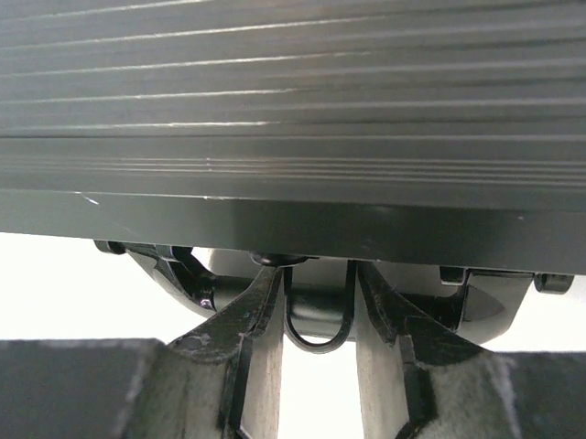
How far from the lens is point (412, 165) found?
67mm

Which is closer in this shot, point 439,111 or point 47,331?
point 439,111

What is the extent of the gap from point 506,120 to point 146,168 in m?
0.068

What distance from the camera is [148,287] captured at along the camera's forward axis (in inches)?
9.06

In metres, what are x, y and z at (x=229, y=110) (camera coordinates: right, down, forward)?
(-0.012, -0.020, 0.075)

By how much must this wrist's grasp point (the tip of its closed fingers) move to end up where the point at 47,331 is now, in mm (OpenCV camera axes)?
(-164, 53, 109)

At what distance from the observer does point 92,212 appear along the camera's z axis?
9.0 cm

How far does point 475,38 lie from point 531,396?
0.052 m

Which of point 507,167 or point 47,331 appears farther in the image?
point 47,331

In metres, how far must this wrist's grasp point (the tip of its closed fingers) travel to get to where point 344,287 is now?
0.023

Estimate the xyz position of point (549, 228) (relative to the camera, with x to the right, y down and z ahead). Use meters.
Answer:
(0.043, 0.001, 0.063)

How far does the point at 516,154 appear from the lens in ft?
0.201

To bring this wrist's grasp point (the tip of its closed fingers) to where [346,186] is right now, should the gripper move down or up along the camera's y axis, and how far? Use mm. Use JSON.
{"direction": "up", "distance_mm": 23}

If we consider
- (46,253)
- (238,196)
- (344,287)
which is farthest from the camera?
(46,253)

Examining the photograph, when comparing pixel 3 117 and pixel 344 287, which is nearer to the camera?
pixel 3 117

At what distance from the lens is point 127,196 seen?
8.5 cm

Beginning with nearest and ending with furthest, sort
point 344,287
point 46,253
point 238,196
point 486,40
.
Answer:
point 486,40 < point 238,196 < point 344,287 < point 46,253

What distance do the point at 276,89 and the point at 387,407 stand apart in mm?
59

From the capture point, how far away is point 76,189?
8.8cm

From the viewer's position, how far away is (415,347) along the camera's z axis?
6.9 cm

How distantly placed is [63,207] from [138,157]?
2.3 cm

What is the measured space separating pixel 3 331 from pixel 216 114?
0.274 metres

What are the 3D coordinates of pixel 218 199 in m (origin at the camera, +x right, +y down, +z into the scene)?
(-0.015, -0.004, 0.080)

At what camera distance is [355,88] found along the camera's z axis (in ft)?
0.217

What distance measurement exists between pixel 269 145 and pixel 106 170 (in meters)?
0.036

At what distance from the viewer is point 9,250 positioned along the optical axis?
0.257 metres

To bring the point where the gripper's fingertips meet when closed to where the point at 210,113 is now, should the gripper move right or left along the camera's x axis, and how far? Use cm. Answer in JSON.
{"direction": "left", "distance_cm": 2.7}
